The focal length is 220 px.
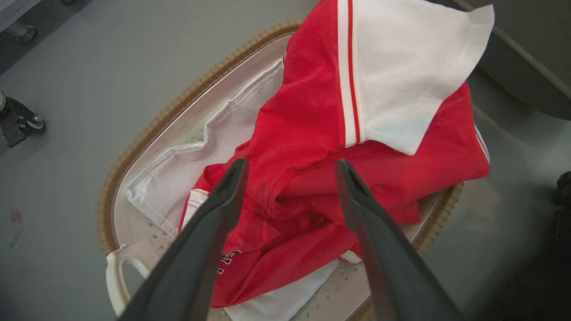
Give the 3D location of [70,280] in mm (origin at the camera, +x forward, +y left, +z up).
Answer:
(301, 322, -190)

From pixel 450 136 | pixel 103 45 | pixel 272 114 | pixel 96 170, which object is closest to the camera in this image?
pixel 450 136

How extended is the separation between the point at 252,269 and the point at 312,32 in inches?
8.75

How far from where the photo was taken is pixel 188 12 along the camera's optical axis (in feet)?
1.31

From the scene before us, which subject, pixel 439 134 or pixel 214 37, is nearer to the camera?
pixel 439 134

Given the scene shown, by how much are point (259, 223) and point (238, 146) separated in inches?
4.11

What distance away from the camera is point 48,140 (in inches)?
13.55

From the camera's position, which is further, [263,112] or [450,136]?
[263,112]

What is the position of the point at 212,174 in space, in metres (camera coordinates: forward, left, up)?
(0.252, 0.085, -0.025)

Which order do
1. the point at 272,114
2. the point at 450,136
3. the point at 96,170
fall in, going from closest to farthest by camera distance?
the point at 450,136
the point at 272,114
the point at 96,170

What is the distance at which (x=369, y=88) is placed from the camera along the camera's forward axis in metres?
0.19

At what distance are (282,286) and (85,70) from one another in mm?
480

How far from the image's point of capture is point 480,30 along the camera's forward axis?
0.16 meters

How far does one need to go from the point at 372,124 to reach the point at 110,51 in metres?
0.47

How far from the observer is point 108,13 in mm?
399

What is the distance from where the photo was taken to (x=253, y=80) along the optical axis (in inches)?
9.53

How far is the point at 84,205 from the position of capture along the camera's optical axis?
32.4cm

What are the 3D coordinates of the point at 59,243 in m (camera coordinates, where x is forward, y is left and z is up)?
(0.311, 0.348, -0.139)

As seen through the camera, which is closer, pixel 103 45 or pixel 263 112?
pixel 263 112

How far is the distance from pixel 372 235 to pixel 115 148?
1.344ft

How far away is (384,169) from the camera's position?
0.579 ft

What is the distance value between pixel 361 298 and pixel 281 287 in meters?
0.08

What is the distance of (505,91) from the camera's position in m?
0.37
